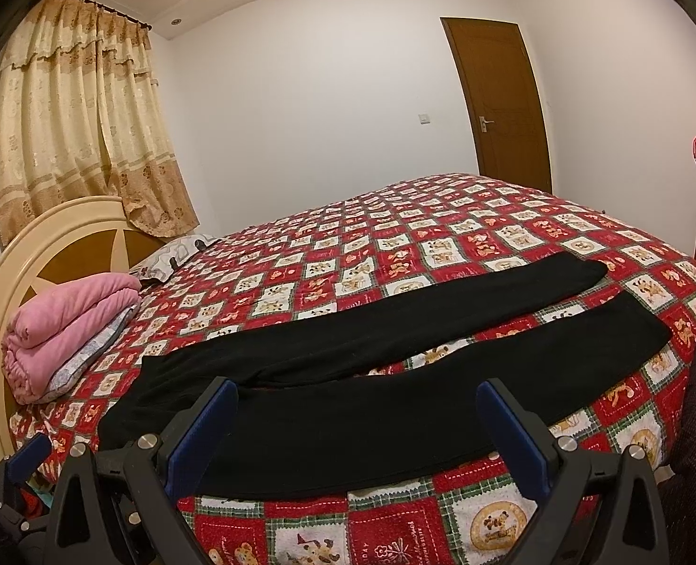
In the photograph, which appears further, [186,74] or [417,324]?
[186,74]

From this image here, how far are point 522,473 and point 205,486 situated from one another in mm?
320

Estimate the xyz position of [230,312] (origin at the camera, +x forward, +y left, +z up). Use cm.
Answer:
(60.9, 26.3, -6.6)

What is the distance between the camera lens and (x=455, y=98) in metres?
2.114

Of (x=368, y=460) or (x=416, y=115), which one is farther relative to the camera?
(x=416, y=115)

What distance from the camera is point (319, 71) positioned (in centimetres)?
198.6

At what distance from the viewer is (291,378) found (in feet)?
1.160

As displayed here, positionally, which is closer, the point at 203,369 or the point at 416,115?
the point at 203,369

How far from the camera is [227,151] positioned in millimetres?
2184

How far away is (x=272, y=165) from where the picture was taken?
2273mm

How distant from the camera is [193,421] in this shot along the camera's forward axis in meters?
0.081

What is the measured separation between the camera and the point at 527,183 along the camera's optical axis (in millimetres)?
2402

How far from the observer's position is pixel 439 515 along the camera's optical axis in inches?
6.91

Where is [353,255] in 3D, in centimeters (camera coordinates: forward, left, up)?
(74.3, -1.4, 7.0)

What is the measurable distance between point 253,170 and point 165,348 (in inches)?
83.02

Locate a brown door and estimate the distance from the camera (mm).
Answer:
(499, 98), 2059 mm

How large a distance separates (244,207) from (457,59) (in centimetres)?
238.6

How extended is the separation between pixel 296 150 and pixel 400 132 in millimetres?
901
